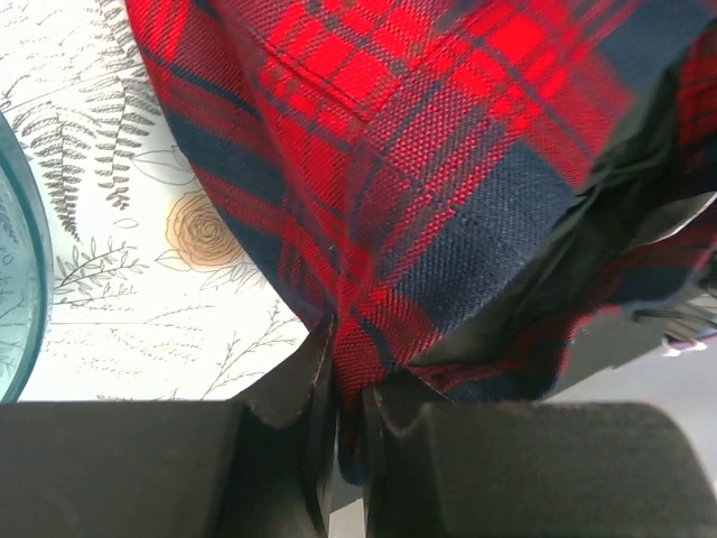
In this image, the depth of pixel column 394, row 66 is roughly 9.8 cm.
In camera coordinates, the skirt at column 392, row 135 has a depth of 9.4 cm.
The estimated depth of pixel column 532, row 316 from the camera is 28.4 cm.
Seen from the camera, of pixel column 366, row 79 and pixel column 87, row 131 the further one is pixel column 87, row 131.
